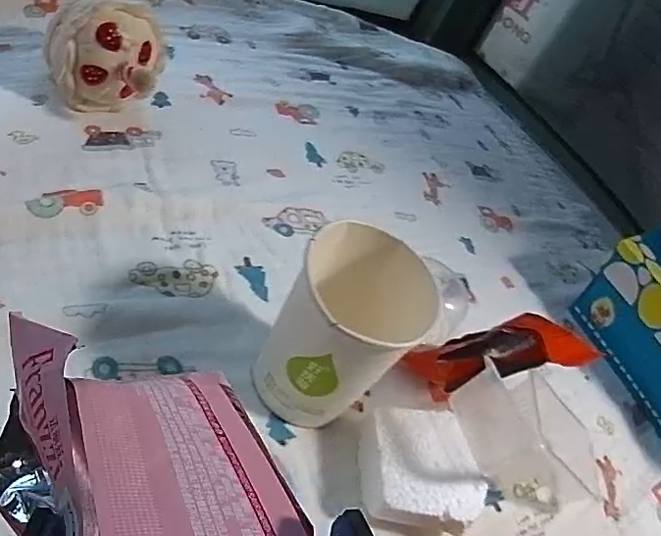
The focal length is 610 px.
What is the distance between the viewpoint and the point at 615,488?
0.373m

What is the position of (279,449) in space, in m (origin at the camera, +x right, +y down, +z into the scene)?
(-0.023, 0.085, 0.276)

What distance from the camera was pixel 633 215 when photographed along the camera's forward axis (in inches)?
29.02

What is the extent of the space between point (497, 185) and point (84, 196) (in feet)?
1.380

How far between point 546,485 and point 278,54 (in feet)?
1.567

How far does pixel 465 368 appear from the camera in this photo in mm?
322

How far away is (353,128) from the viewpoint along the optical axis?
0.549 meters

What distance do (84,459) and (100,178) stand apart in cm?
27.5

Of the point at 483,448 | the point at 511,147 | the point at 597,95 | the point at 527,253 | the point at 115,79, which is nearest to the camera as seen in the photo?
the point at 483,448

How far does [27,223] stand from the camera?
30.3 centimetres

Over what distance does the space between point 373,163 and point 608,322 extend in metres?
0.240

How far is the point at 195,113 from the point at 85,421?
37.0cm

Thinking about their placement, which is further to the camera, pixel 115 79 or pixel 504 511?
pixel 115 79

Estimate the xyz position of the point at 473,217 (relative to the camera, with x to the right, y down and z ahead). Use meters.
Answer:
(0.128, -0.048, 0.531)

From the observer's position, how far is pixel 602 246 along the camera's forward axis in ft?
2.102

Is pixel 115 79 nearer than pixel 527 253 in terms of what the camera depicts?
Yes

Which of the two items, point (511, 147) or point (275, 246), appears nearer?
point (275, 246)

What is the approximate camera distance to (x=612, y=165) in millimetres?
1223

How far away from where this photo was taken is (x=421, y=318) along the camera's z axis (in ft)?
0.883

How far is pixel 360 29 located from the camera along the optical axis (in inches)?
28.97

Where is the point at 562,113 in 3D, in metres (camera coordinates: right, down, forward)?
(0.475, -0.320, 1.135)

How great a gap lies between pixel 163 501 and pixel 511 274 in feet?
1.403

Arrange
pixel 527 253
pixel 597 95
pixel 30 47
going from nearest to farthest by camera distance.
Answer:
pixel 30 47 → pixel 527 253 → pixel 597 95
